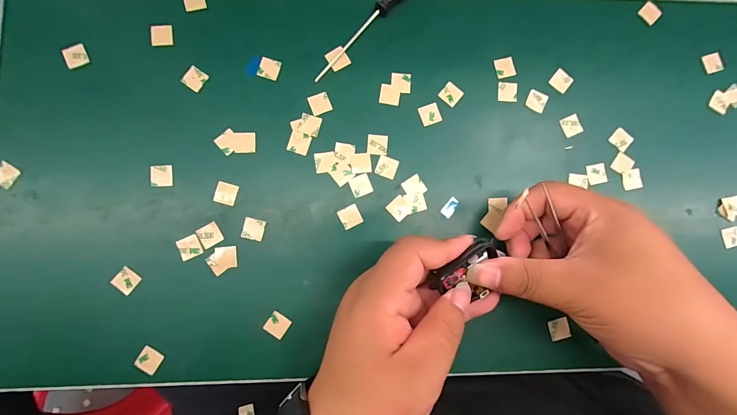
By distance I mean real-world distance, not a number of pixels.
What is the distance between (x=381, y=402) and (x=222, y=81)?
0.241 metres

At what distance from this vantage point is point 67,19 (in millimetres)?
251

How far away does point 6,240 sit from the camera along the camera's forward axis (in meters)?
0.232

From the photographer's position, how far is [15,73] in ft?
0.805

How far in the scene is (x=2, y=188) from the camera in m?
0.235

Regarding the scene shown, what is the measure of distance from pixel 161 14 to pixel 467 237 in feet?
0.915

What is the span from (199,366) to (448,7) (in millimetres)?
329

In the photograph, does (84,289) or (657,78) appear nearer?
(84,289)

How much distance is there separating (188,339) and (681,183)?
1.307 feet

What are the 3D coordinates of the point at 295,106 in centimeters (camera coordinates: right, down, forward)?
(-5.6, -7.7, 25.4)

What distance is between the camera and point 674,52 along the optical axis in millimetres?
279

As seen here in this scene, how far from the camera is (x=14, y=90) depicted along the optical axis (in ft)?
0.801

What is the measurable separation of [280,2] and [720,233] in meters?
0.392

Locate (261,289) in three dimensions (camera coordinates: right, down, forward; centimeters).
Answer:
(-7.8, 6.0, 24.4)

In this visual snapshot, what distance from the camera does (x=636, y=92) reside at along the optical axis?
0.893 ft

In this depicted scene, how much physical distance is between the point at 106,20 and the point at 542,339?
408mm

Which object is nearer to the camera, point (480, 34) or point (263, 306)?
point (263, 306)

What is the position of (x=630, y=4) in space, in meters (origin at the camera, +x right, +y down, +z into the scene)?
(0.219, -0.169, 0.278)

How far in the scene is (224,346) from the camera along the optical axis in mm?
240

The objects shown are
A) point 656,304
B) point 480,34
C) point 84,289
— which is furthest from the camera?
point 480,34

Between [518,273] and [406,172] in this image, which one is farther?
[406,172]

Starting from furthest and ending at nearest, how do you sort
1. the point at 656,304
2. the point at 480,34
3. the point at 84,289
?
the point at 480,34
the point at 84,289
the point at 656,304

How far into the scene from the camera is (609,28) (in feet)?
0.900
